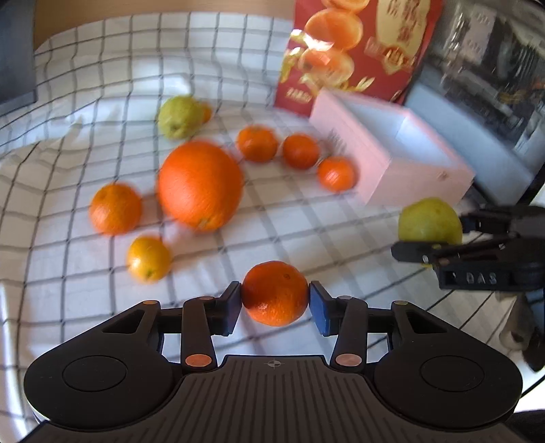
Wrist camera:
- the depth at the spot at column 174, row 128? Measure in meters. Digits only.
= 0.267
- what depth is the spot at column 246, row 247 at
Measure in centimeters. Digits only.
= 21.3
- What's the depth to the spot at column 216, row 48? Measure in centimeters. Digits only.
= 34.7
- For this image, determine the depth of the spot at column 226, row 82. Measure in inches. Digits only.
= 13.9
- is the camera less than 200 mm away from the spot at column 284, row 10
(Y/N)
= N
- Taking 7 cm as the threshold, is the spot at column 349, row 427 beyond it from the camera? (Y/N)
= N
